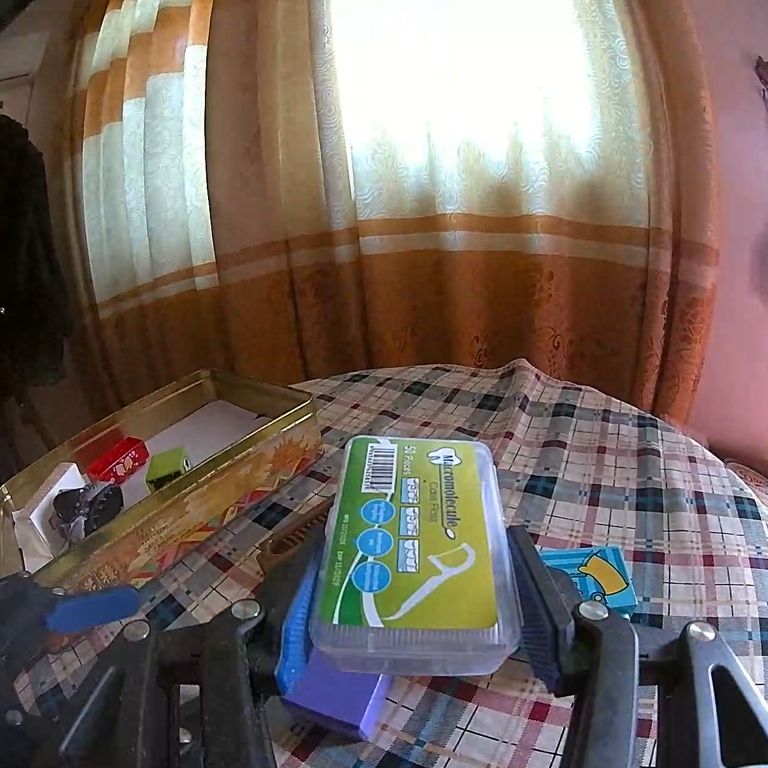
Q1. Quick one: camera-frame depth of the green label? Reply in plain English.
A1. I'd estimate 3.8 inches.

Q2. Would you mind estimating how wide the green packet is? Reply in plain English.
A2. Close to 1.9 inches.

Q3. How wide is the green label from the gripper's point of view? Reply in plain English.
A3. Roughly 1.7 inches.

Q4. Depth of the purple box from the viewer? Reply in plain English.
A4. About 5.0 inches.

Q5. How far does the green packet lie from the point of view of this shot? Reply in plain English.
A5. Close to 3.5 inches.

